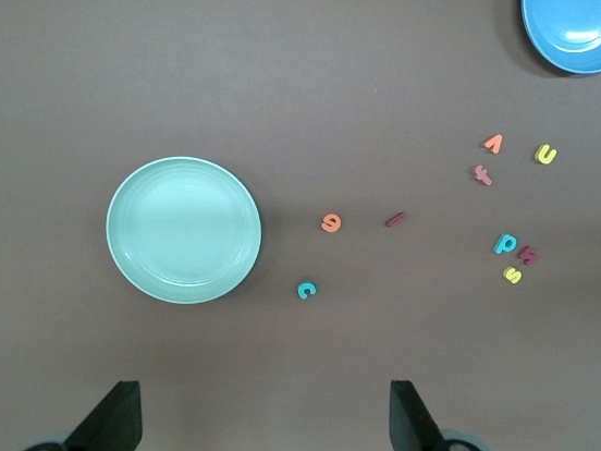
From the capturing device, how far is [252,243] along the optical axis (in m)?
0.569

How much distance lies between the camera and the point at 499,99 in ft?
1.914

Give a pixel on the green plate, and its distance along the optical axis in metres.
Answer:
(183, 230), 0.568 metres

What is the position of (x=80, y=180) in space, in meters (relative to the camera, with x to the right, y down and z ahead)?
(-0.288, -0.059, 0.543)

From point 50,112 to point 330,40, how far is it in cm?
36.4

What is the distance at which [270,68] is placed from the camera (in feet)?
1.771

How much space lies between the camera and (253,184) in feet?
1.869

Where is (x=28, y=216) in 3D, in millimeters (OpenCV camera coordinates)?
(-358, -12, 545)

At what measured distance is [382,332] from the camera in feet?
2.105

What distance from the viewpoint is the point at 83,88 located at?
0.519 metres

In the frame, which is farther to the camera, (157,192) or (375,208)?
(375,208)

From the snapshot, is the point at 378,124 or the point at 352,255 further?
the point at 352,255

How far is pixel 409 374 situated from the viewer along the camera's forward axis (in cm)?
66.4

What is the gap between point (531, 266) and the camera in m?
0.646

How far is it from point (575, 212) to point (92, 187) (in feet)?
2.270

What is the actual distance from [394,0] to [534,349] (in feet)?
1.861

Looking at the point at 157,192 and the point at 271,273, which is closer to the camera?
the point at 157,192

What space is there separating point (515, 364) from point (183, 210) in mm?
574
